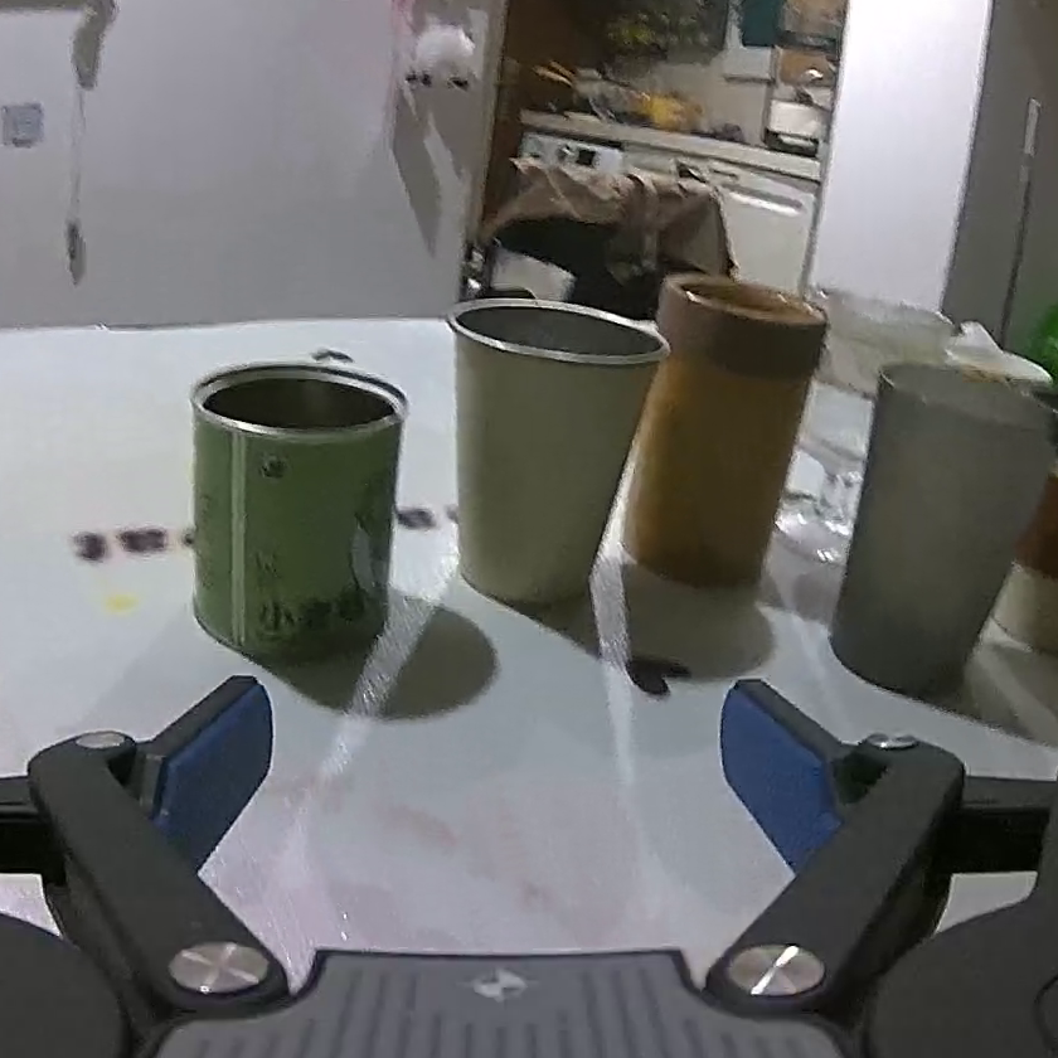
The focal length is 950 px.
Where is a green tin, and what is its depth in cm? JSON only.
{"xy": [299, 515], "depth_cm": 30.1}
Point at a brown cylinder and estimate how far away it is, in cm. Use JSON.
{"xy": [721, 427], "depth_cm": 38.5}
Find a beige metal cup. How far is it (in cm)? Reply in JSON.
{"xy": [544, 452], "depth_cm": 34.8}
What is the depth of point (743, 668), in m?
0.351
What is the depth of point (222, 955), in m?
0.062
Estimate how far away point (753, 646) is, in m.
0.367
